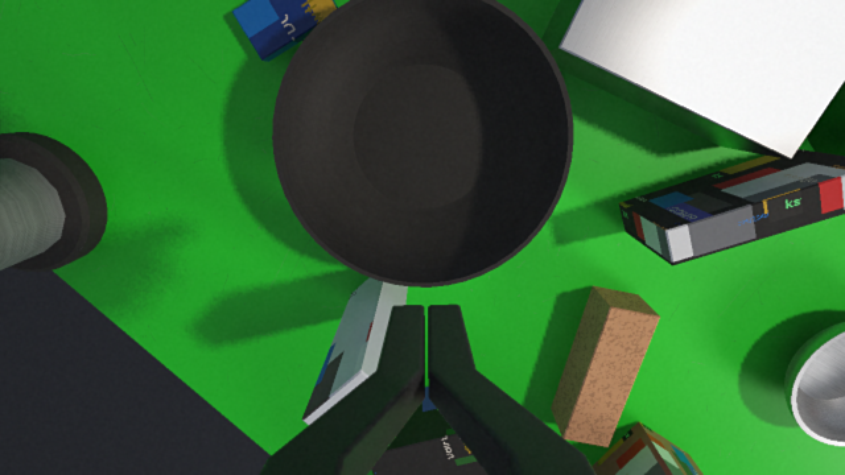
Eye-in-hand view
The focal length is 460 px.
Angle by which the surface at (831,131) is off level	90°
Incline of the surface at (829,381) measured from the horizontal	0°
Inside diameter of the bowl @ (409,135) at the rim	14.9 cm
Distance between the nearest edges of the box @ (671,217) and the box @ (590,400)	4.2 cm
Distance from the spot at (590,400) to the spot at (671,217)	13.4 cm
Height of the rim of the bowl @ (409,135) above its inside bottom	5.1 cm
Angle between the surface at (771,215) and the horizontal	0°
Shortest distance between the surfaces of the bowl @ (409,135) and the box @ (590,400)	7.8 cm
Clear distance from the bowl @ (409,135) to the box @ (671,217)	5.7 cm
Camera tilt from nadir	18°
